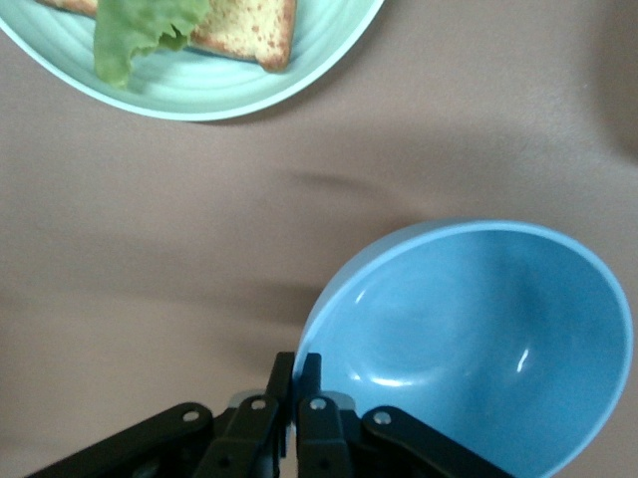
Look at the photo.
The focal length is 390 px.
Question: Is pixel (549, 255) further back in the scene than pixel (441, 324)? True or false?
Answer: False.

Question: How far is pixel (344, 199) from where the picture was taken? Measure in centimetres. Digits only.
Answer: 21.6

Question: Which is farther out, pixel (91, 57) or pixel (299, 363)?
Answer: pixel (91, 57)

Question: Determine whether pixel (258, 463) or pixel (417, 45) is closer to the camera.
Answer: pixel (258, 463)

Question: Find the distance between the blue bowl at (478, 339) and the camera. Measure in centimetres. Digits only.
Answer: 19.4

